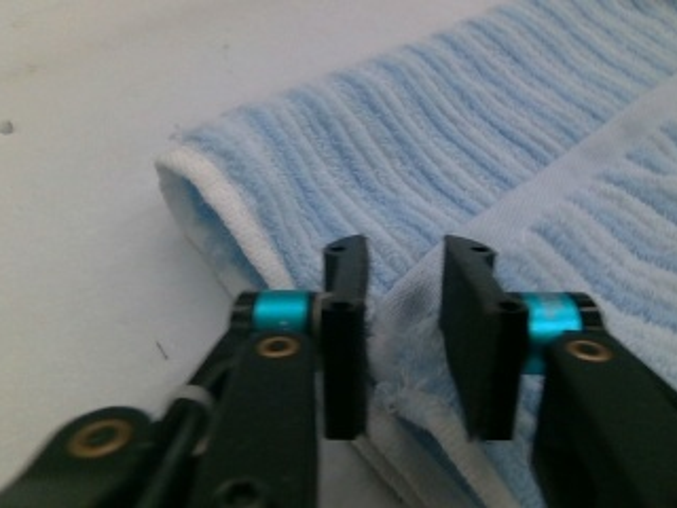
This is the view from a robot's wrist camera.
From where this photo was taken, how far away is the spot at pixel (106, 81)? ~175mm
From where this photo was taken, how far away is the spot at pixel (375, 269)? ~111mm
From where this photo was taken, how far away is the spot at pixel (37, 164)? ~148mm
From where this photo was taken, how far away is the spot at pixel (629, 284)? ~113mm
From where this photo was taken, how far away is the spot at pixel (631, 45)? ~201mm
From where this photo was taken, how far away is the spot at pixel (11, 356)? ~112mm
